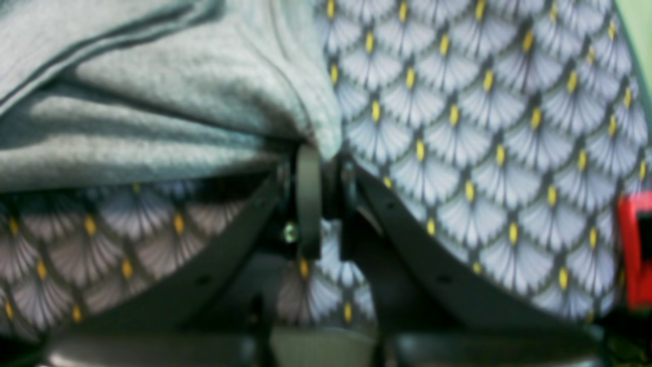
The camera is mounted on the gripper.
### Could you estimate how far the spot at pixel 616,125 is from the camera? (Unit: inches) Roughly is fine. Format: JSON
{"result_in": 6}

### What depth does the camera see the spot at pixel 240,194 at? (Unit: inches) Roughly is fine. Format: JSON
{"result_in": 5}

### What distance separates the spot at pixel 632,228 from the spot at pixel 616,125? (Unit: inches) Roughly is fine. Format: JSON
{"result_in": 2}

### For the log: distance between the spot at pixel 467,214 and the spot at pixel 33,54? (Unit: inches) Roughly is fine. Format: JSON
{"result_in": 8}

### The spot at pixel 240,194 from the spot at pixel 396,146, distance? (Unit: inches) Roughly is fine. Format: JSON
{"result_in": 3}

